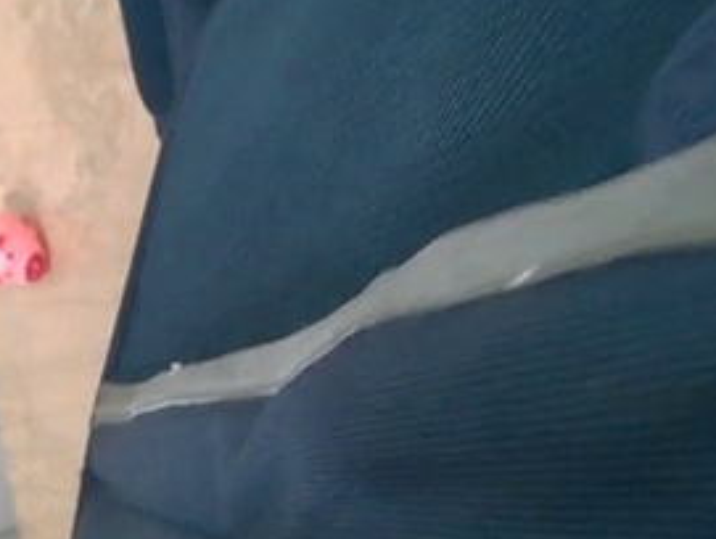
The distance between the lens and pixel (117, 96) is 452 millimeters.
The camera depth at pixel (80, 410) is 541 millimeters.
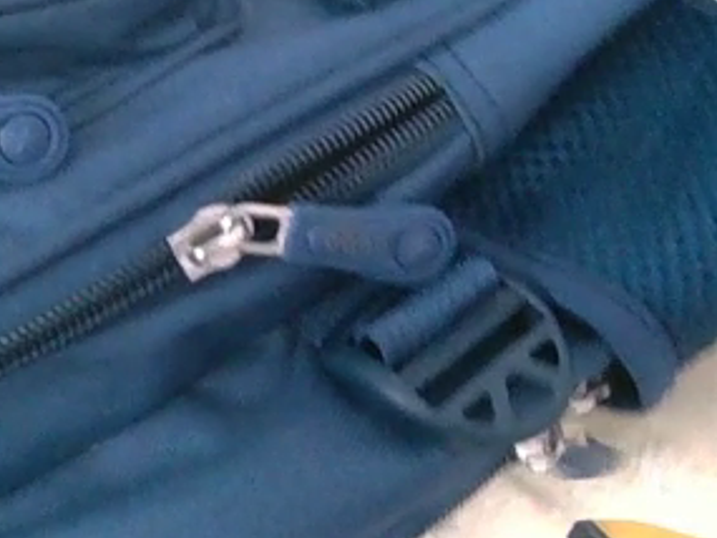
The distance between the lens and the strap buckle at (459, 355) is 163 millimeters.
The camera depth at pixel (680, 302) is 174 millimeters.
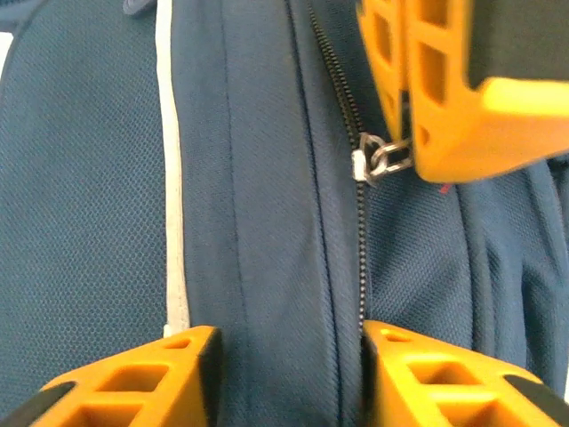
The distance between the lens and pixel (313, 375) is 77 millimeters.
The camera depth at pixel (422, 215) is 97 millimeters.
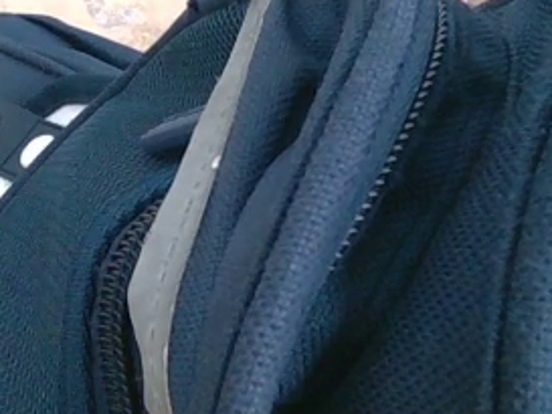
The distance between the lens and pixel (496, 67) is 95 millimeters.
The camera depth at pixel (249, 312) is 74 millimeters.
